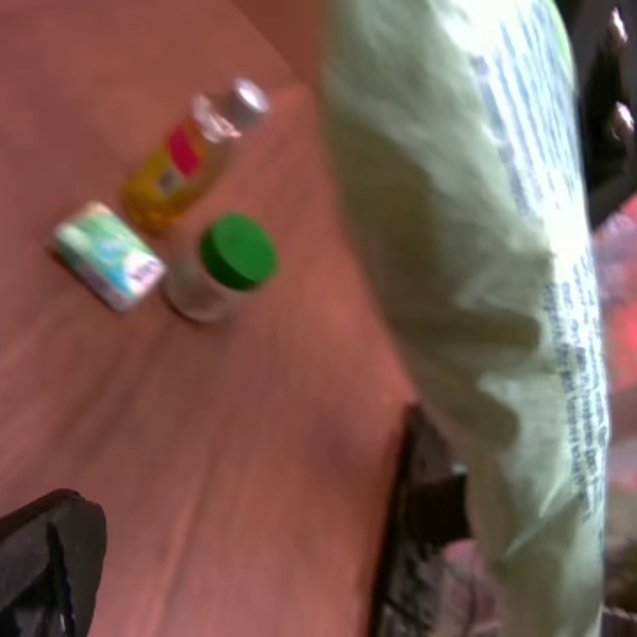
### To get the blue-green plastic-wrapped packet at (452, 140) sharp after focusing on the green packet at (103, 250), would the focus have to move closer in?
yes

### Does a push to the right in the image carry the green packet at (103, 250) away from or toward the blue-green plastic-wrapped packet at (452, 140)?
toward

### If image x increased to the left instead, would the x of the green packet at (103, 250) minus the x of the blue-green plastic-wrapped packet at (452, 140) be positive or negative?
positive

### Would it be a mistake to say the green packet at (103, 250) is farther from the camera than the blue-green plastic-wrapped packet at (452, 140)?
no

